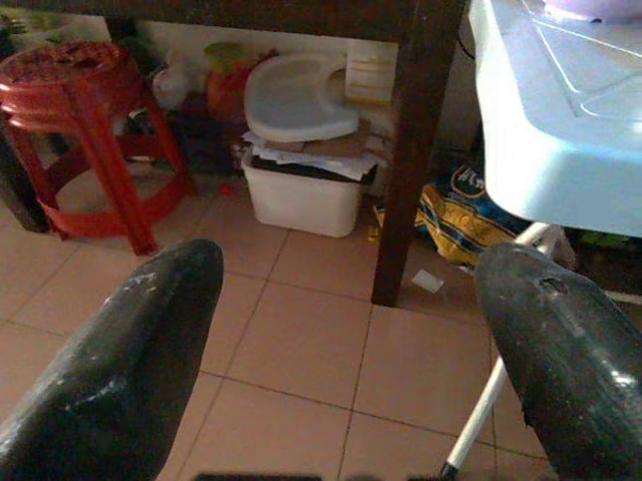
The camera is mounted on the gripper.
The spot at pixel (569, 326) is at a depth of 7 centimetres.
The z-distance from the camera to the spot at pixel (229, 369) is 87 centimetres.
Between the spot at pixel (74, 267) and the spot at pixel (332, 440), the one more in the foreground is the spot at pixel (332, 440).
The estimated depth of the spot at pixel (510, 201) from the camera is 21 centimetres.
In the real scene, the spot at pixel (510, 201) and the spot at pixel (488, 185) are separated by 3 centimetres, point to point.
